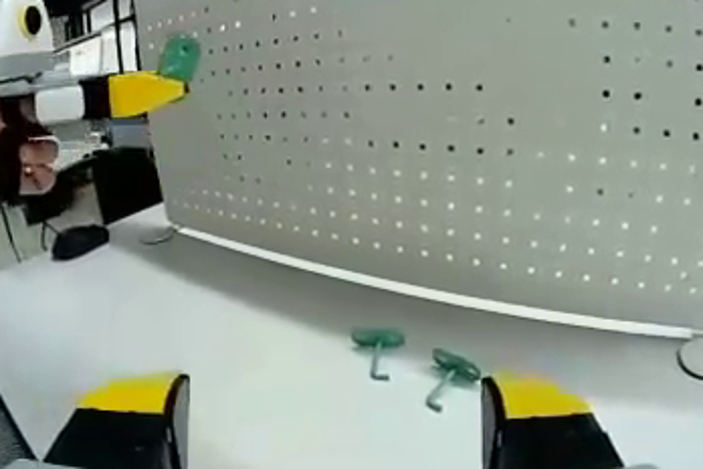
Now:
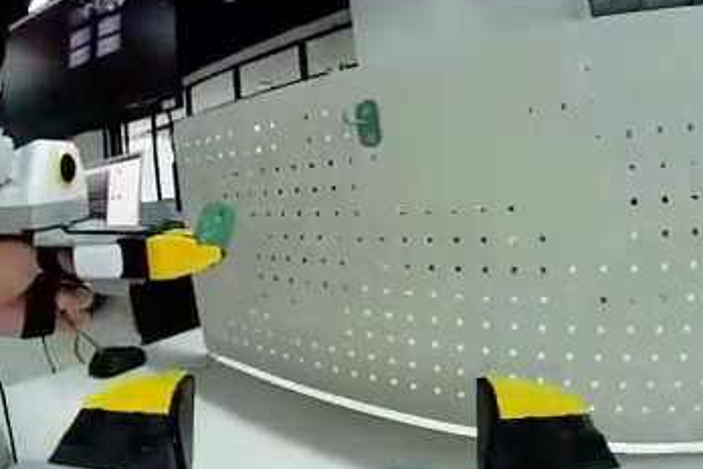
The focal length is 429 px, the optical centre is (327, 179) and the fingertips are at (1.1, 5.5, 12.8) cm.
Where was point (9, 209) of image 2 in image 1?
out of view
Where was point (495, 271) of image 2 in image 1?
[461, 140]
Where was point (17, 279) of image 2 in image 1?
out of view
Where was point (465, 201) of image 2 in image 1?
[432, 73]
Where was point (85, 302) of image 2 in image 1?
[49, 158]
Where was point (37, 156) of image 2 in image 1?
[1, 11]
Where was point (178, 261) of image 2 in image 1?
[140, 98]
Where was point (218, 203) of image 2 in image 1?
[182, 38]
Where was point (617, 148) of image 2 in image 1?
[588, 17]
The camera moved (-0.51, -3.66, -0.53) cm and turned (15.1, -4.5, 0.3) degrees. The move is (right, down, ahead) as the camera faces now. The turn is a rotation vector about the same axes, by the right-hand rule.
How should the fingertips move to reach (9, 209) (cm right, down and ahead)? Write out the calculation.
Match in image 1: out of view, so can't triangulate
Estimated depth: about 23.8 cm
Right of the camera: about -22.2 cm
Down from the camera: about 2.1 cm
Offset = (right, down, depth) - fingertips = (-22.2, 2.1, 23.8) - (1.1, 5.5, 12.8) = (-23.3, -3.4, 11.0) cm
Between the fingers? no
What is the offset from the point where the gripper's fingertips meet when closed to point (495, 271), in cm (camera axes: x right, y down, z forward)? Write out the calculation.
Match in image 1: (461, 140)
Lens distortion: too large to triangulate
Estimated depth: about 33.8 cm
Right of the camera: about 14.3 cm
Down from the camera: about 7.8 cm
Offset = (right, down, depth) - fingertips = (14.3, 7.8, 33.8) - (1.1, 5.5, 12.8) = (13.2, 2.3, 21.0) cm
Between the fingers? no
